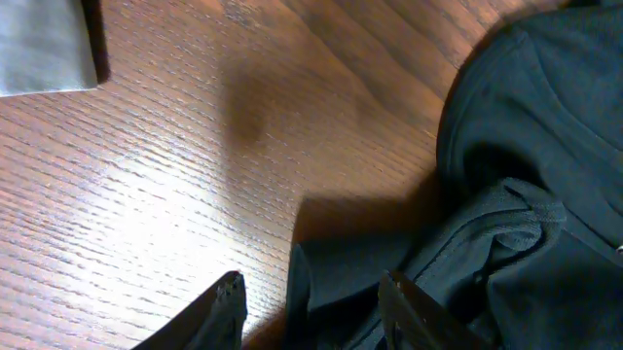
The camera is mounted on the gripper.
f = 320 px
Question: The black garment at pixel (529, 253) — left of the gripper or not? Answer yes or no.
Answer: No.

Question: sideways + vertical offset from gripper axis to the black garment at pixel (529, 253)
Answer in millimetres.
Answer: 117 mm to the right / 40 mm down.

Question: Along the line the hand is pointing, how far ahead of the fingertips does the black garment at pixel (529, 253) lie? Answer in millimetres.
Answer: 63 mm.

